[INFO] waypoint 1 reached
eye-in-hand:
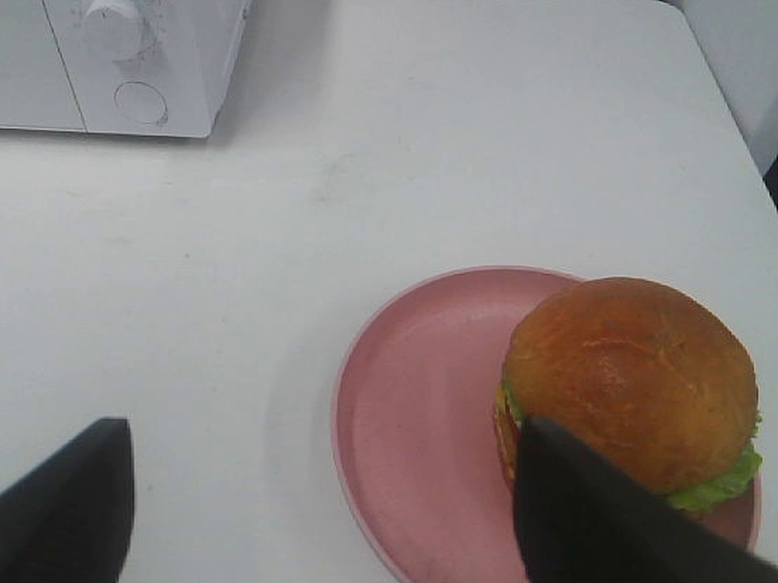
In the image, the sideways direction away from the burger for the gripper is left.
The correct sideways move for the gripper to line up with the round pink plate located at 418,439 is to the right.
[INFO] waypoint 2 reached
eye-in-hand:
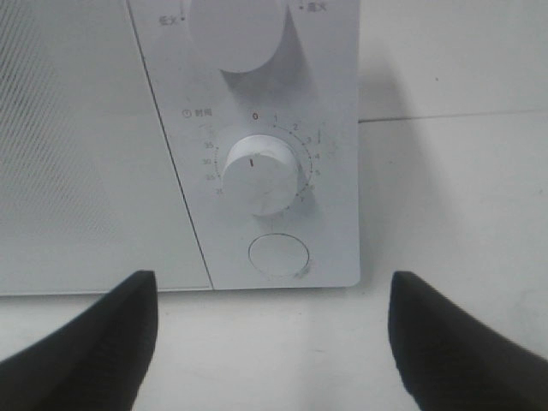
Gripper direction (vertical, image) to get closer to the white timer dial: up.
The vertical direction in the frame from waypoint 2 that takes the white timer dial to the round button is down.
